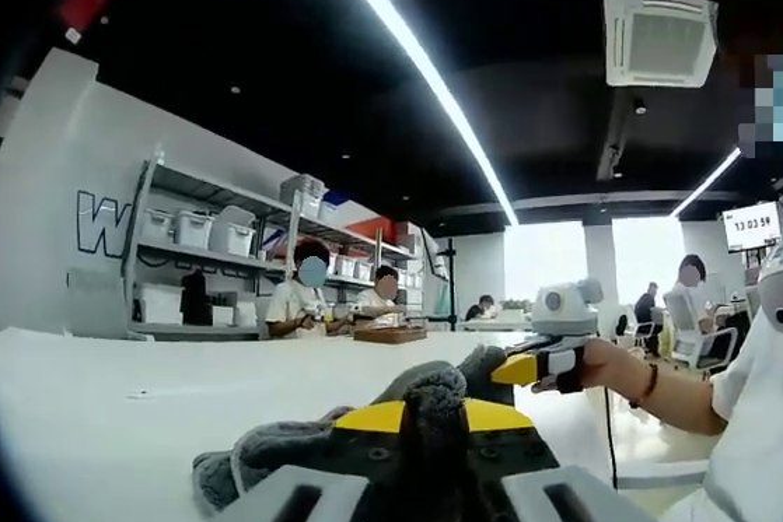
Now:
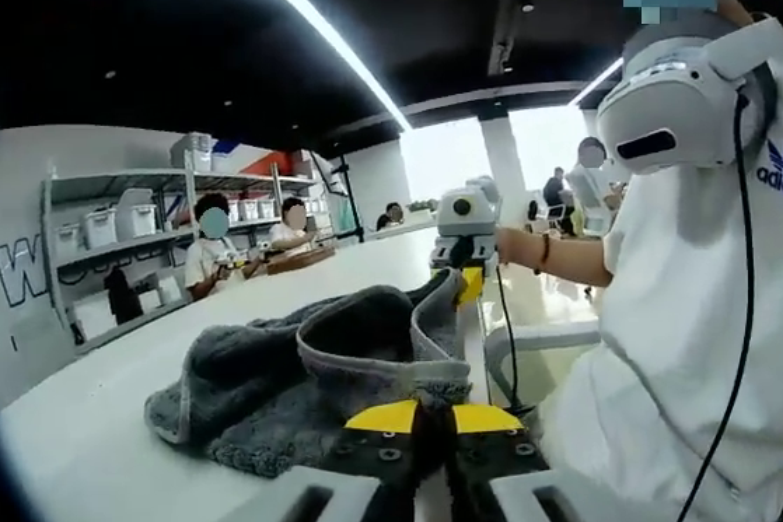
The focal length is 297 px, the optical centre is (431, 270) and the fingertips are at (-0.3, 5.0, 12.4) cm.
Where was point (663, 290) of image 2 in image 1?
[777, 451]
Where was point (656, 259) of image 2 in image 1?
[775, 417]
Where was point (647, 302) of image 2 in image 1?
[761, 461]
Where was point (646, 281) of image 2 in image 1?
[763, 439]
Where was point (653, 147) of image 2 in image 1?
out of view
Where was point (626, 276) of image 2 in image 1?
[740, 428]
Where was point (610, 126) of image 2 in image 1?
[773, 290]
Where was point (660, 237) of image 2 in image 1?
[781, 394]
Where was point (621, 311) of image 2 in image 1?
[732, 465]
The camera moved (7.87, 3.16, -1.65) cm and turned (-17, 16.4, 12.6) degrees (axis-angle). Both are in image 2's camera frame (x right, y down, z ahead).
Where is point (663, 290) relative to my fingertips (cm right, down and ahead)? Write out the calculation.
Match in image 1: (777, 451)
Lens distortion: too large to triangulate
Depth ≈ 18.9 cm
Right of the camera ≈ 19.1 cm
Down from the camera ≈ 1.6 cm
From the fingertips = (right, down, depth) - fingertips = (19.1, 1.6, 18.9) - (-0.3, 5.0, 12.4) = (19.4, -3.4, 6.5) cm
Between the fingers? no
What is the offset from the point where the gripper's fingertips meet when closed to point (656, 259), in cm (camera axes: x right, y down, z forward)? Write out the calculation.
Match in image 1: (775, 417)
Lens distortion: too large to triangulate
Depth ≈ 21.5 cm
Right of the camera ≈ 20.7 cm
Down from the camera ≈ -1.0 cm
From the fingertips = (right, down, depth) - fingertips = (20.7, -1.0, 21.5) - (-0.3, 5.0, 12.4) = (21.0, -6.0, 9.1) cm
Between the fingers? no
